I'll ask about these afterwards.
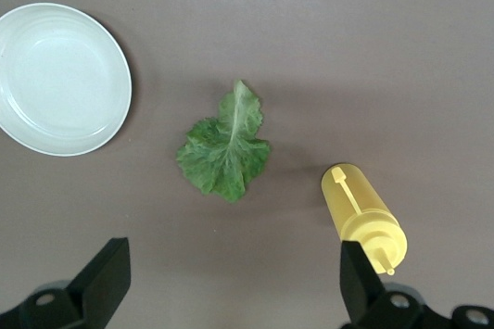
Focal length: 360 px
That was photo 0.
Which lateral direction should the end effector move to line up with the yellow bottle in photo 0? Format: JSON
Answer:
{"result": "right"}
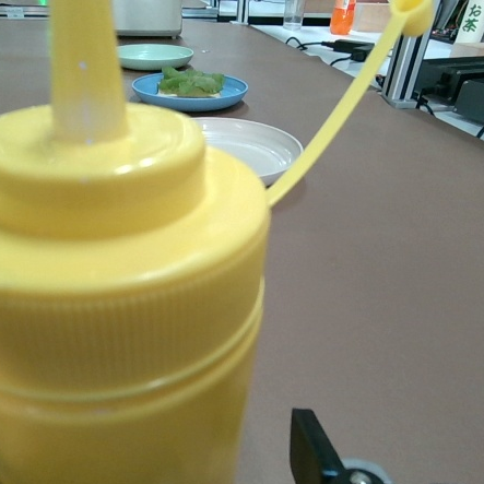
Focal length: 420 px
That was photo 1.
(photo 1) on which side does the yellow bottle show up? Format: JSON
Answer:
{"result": "left"}
